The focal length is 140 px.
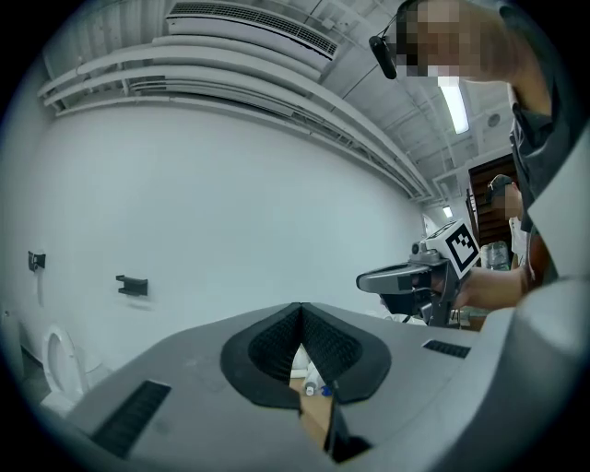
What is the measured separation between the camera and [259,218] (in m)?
0.89

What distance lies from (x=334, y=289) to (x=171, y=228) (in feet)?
3.95

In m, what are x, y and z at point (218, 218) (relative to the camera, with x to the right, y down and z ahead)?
(-0.468, -0.105, 0.769)

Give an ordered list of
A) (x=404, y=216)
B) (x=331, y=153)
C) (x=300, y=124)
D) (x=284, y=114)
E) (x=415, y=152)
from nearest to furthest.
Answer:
(x=284, y=114) → (x=300, y=124) → (x=331, y=153) → (x=415, y=152) → (x=404, y=216)

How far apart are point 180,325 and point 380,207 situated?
88.19 inches

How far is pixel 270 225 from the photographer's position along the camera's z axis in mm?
918

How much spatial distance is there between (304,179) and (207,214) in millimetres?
788

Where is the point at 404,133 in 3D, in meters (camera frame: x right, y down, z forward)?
(1.436, -1.383, 1.327)

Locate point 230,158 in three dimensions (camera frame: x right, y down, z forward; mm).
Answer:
(-465, -554, 854)

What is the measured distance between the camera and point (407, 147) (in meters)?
1.53

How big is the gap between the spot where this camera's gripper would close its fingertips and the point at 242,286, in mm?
777

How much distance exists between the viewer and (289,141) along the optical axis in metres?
1.12

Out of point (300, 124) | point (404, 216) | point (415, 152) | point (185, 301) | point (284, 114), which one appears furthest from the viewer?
point (404, 216)

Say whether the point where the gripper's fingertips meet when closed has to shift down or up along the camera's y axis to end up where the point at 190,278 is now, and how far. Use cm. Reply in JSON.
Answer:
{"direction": "down", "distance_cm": 18.3}

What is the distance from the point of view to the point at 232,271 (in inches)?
29.93

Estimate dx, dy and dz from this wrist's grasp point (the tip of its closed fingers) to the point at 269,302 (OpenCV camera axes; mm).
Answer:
(-180, 369, 714)

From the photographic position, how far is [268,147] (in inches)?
39.80

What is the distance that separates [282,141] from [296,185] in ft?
1.48

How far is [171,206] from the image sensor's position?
2.106 ft

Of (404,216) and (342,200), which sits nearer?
(342,200)

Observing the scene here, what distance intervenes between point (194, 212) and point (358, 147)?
70.28 inches

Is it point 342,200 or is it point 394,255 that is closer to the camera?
point 342,200

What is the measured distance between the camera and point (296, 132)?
46.78 inches

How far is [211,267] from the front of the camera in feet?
2.32

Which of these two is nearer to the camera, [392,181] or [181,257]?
[181,257]

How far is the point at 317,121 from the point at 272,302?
5.284ft

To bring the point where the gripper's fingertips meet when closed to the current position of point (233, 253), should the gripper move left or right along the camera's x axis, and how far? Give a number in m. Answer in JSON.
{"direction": "left", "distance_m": 0.382}
